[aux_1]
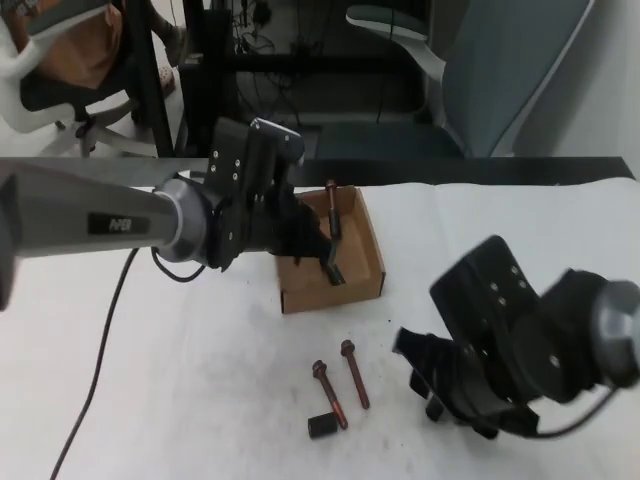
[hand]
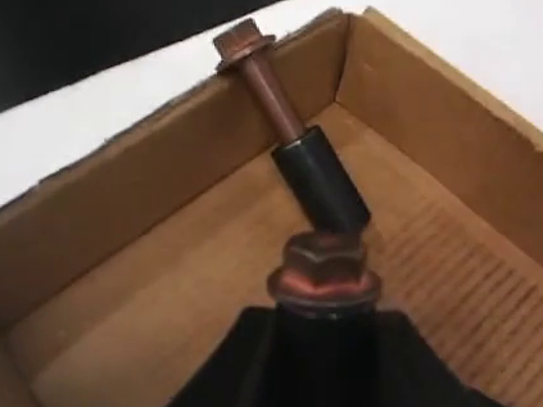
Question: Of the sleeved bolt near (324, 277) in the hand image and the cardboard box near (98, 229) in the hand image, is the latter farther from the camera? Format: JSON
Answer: {"result": true}

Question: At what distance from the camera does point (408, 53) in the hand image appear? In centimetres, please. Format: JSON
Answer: {"result_cm": 19.6}

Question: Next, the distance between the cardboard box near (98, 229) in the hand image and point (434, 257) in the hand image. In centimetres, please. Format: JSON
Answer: {"result_cm": 10.9}

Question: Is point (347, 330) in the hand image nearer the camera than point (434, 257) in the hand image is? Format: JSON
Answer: {"result": true}

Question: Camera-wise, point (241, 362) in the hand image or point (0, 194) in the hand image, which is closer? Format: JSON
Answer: {"result": "point (241, 362) in the hand image"}

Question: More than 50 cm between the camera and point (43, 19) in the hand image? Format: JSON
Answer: {"result": false}

